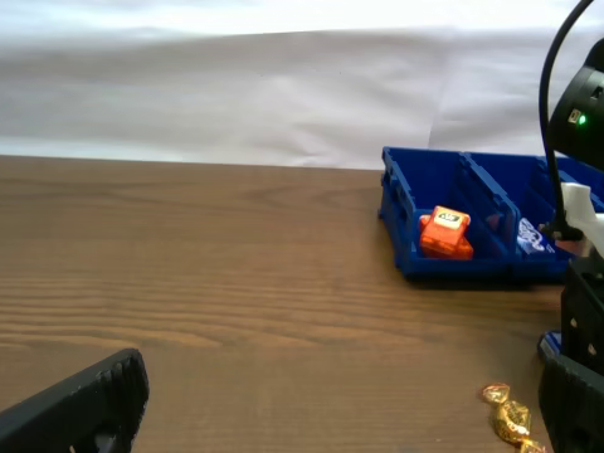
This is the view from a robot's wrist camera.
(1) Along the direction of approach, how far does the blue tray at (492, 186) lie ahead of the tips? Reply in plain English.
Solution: Roughly 32.4 centimeters.
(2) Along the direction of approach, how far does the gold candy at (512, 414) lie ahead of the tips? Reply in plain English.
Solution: Roughly 12.5 centimeters.
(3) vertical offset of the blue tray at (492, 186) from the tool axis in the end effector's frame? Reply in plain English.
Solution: Shift 7.3 centimeters down.
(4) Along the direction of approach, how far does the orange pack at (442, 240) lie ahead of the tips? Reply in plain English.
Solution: Roughly 28.3 centimeters.
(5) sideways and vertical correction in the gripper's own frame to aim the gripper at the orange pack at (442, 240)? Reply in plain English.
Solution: It's 8.5 centimeters right and 11.4 centimeters down.
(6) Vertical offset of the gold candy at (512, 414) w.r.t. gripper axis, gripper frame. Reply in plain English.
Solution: That's 16.1 centimeters down, gripper frame.
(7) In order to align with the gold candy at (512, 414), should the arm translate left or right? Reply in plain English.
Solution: Right, judging by the image.
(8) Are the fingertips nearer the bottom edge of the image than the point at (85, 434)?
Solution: No.
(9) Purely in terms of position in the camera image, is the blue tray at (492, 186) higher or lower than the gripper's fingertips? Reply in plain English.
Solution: The blue tray at (492, 186) is higher in the camera image.
